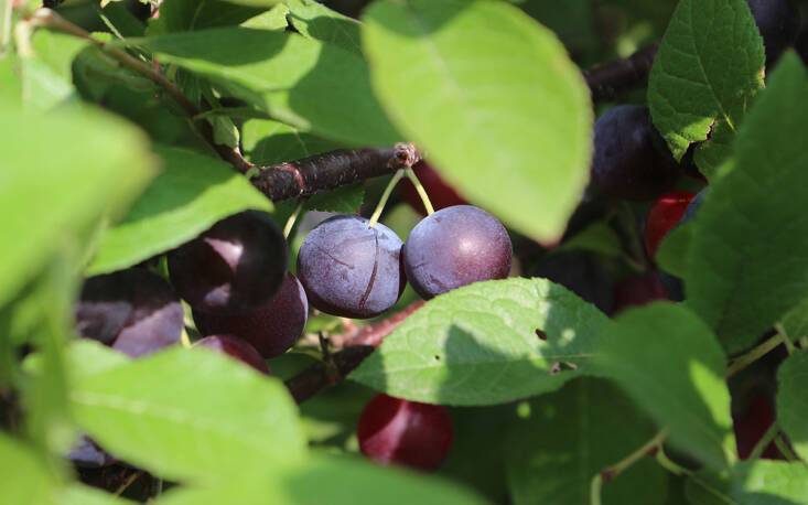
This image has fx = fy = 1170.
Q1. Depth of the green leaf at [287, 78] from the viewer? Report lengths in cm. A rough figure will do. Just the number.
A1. 24

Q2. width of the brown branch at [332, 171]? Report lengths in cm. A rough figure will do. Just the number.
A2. 1

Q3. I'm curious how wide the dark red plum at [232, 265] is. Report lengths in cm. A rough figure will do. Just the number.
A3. 3

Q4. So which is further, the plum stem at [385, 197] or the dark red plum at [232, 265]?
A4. plum stem

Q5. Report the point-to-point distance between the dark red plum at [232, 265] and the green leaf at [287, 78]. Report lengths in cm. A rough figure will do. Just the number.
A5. 5

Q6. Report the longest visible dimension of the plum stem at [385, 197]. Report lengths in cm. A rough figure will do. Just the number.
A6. 2

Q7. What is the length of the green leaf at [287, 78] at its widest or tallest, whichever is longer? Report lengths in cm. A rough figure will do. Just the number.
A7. 6

